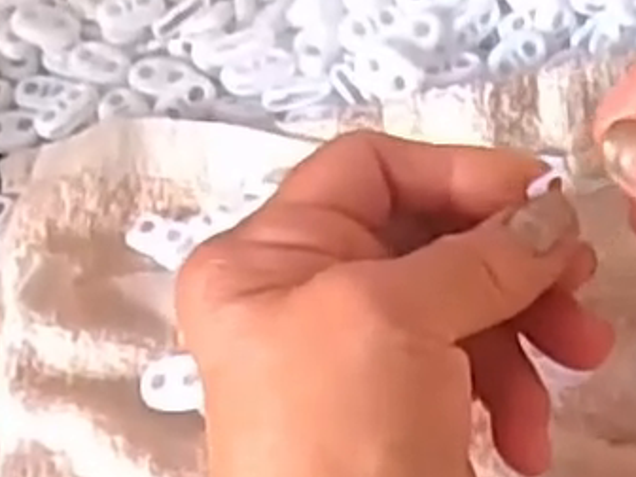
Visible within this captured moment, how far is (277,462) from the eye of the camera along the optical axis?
9.73 inches

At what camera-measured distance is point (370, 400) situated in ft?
0.80

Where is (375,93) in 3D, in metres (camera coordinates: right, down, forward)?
(0.018, -0.045, 0.382)

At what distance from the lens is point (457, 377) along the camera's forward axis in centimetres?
25.7

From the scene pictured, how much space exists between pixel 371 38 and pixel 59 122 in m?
0.10

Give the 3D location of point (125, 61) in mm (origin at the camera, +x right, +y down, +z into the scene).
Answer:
(-63, -59, 418)

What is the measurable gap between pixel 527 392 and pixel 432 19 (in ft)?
0.46

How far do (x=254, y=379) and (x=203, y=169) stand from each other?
143mm

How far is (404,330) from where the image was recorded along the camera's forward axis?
0.25 meters

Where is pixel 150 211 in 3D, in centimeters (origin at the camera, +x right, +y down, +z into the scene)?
(-5.0, -0.9, 38.8)

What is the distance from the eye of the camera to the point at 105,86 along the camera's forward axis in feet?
1.36

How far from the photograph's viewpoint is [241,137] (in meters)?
0.39

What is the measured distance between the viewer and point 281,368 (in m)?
0.25

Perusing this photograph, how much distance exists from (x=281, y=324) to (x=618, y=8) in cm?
19.2

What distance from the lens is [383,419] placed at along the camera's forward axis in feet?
0.80

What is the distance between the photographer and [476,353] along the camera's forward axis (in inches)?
12.08

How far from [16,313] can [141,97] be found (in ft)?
0.28
